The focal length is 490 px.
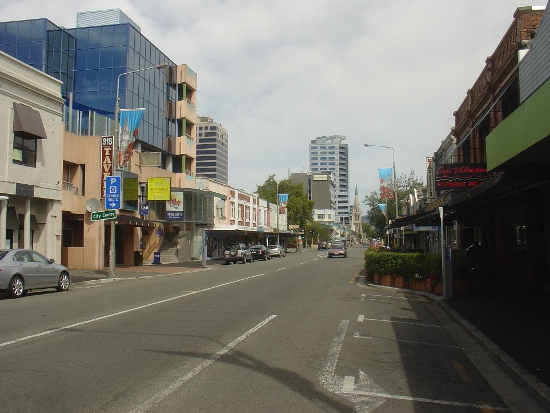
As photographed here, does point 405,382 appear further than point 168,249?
No

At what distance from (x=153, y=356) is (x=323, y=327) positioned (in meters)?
3.98

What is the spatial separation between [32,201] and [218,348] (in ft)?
62.8

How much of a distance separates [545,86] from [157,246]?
34942 mm

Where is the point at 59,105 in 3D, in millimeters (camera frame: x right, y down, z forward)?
(-10733, -5012, 24413)

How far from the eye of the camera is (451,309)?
12.6 m

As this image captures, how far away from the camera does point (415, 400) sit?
5632 mm

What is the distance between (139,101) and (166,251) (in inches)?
493

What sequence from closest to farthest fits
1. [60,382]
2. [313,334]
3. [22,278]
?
[60,382] → [313,334] → [22,278]

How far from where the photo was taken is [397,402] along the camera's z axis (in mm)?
5528

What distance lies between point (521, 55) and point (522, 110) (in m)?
9.52

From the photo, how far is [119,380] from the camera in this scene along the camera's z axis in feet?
19.8

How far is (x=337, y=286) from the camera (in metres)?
19.1

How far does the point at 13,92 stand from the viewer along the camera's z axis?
2156 centimetres

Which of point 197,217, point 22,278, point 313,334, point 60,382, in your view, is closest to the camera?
point 60,382

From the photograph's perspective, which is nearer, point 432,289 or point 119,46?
point 432,289

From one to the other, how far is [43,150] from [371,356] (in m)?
20.7

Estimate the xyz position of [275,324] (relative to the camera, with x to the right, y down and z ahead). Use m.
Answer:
(0.00, 2.46, 10.29)

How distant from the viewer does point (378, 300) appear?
594 inches

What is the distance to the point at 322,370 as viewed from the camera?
22.0 ft

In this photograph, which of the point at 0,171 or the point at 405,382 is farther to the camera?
the point at 0,171

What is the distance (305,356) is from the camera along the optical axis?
296 inches

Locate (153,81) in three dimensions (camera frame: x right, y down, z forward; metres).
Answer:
(-10.46, -10.79, 42.37)
